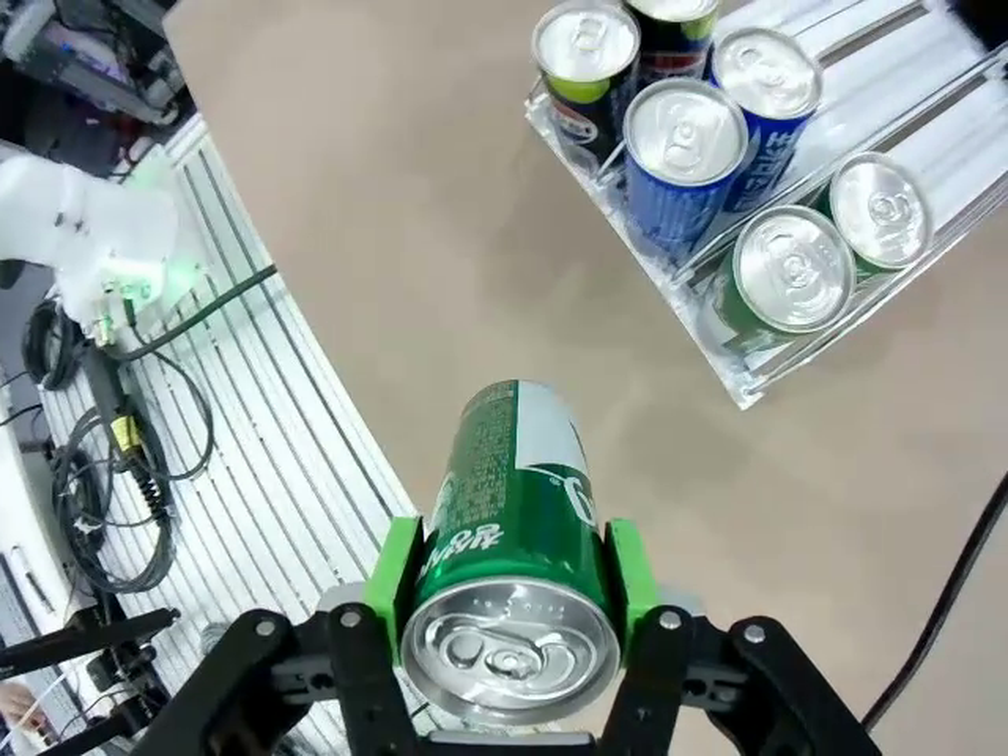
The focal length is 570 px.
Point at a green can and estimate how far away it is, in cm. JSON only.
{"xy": [509, 638], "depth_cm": 10.7}
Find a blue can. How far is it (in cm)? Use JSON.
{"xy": [684, 129], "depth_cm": 20.9}
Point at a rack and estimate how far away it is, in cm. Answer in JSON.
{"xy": [915, 90], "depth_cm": 29.7}
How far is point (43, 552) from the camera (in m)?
0.63
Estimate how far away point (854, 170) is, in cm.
19.3
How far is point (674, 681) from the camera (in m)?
0.09
